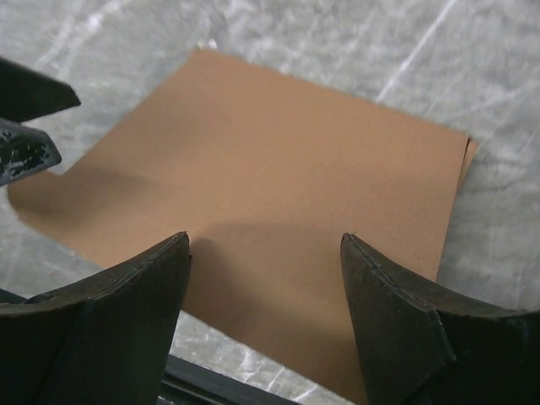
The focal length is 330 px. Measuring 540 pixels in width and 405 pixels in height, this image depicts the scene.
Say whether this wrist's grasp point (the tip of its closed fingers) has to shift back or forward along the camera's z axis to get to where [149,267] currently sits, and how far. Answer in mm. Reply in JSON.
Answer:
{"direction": "back", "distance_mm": 46}

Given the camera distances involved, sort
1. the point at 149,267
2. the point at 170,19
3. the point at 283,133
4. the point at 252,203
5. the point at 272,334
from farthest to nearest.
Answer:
the point at 170,19 > the point at 283,133 > the point at 252,203 > the point at 272,334 > the point at 149,267

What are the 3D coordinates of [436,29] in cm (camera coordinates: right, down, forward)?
(11.3, -12.1, 23.2)

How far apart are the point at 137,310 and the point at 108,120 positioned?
24.6 cm

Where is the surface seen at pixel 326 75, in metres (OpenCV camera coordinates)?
(0.037, -0.094, 0.249)

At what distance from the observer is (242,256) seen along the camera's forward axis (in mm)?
153

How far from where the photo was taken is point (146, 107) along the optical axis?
0.203m

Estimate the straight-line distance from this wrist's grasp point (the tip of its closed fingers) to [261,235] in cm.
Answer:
0.9

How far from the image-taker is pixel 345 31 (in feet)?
0.810

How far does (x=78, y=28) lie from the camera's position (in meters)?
0.303

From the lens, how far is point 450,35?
23.0cm

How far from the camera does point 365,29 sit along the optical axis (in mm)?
244

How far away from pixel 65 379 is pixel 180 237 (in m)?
0.075

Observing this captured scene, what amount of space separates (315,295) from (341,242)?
28 millimetres

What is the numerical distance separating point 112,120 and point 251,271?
218mm

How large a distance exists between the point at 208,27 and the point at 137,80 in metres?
0.077

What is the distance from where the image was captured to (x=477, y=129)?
223mm

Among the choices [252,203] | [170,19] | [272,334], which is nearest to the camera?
[272,334]

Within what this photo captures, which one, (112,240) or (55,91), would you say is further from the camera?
(55,91)

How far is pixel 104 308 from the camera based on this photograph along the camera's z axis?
77 mm

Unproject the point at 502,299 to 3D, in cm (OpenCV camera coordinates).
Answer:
(14.8, 6.4, 21.5)

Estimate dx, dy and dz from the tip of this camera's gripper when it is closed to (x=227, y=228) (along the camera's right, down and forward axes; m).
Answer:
(-0.018, -0.005, 0.011)

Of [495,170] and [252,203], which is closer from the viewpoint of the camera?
[252,203]

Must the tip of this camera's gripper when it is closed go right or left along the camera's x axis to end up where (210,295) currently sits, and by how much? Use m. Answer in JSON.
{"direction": "left", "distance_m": 0.024}

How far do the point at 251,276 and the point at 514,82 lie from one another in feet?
0.710

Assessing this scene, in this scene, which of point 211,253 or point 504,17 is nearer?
point 211,253

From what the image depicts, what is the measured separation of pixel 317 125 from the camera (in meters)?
0.196
